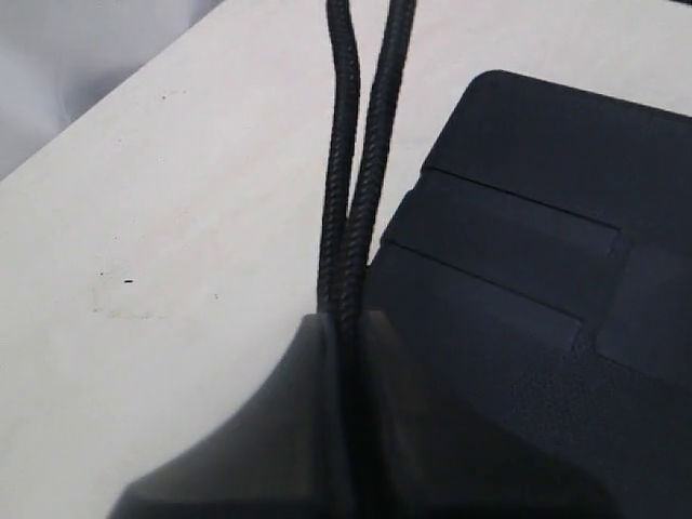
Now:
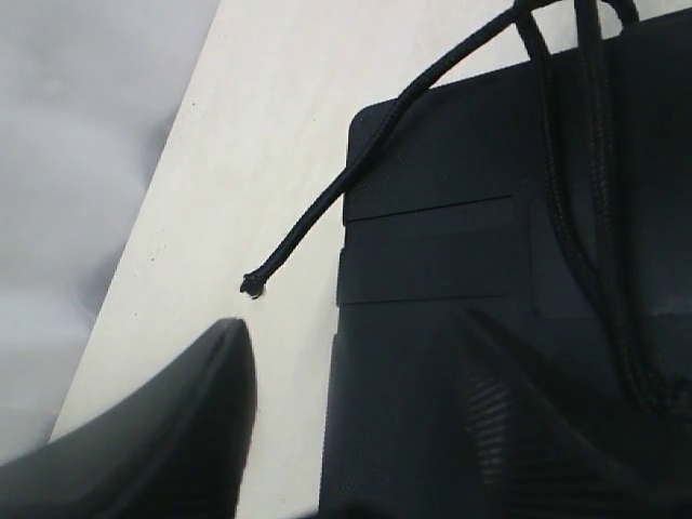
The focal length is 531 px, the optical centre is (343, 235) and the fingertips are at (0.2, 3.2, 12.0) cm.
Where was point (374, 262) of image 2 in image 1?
[442, 219]
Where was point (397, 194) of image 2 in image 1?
[496, 168]
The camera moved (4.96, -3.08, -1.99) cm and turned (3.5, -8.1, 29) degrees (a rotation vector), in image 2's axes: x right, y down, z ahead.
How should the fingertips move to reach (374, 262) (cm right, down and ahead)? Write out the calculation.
In image 1: (442, 219)
Lens distortion: small
With the camera's turn undone = (442, 219) rotated by (-3.5, 8.1, -29) degrees = (506, 184)
Parallax in x = 506 − 374 = 132 px
Pixels from centre = 506 − 343 = 163 px
Depth = (focal length × move right − pixels from centre × move ahead) / parallax = (531 × 4.96 − 163 × (-1.99)) / 132 = (2633.76 − (-324.37)) / 132 = 2958.13 / 132 = 22.4 cm
Right of the camera = (x − centre x) × depth / focal length = (374 − 343) × 22.4 / 531 = 1.3 cm
Down from the camera = (y − centre y) × depth / focal length = (262 − 235) × 22.4 / 531 = 1.1 cm
Offset = (right, down, depth) − fingertips = (1.3, 1.1, 22.4) − (0.2, 3.2, 12.0) = (1.1, -2.1, 10.4) cm
Would the fingertips close on that exact spot? no
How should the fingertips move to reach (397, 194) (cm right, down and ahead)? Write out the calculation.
In image 1: (496, 168)
Lens distortion: small
With the camera's turn undone = (496, 168) rotated by (-3.5, 8.1, -29) degrees = (529, 110)
Parallax in x = 529 − 397 = 132 px
Pixels from centre = 529 − 343 = 186 px
Depth = (focal length × move right − pixels from centre × move ahead) / parallax = (531 × 4.96 − 186 × (-1.99)) / 132 = (2633.76 − (-370.14)) / 132 = 3003.9 / 132 = 22.8 cm
Right of the camera = (x − centre x) × depth / focal length = (397 − 343) × 22.8 / 531 = 2.3 cm
Down from the camera = (y − centre y) × depth / focal length = (194 − 235) × 22.8 / 531 = -1.8 cm
Offset = (right, down, depth) − fingertips = (2.3, -1.8, 22.8) − (0.2, 3.2, 12.0) = (2.1, -5.0, 10.8) cm
Would the fingertips close on that exact spot? no
